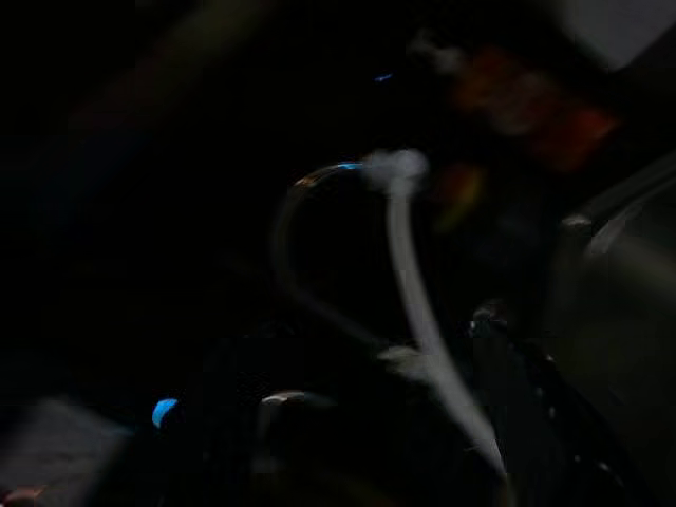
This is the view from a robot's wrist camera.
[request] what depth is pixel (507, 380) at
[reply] 86 millimetres
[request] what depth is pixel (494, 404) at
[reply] 91 millimetres
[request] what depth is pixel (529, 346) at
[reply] 86 millimetres
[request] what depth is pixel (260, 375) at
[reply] 89 millimetres
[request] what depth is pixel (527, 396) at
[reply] 78 millimetres
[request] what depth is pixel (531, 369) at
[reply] 80 millimetres
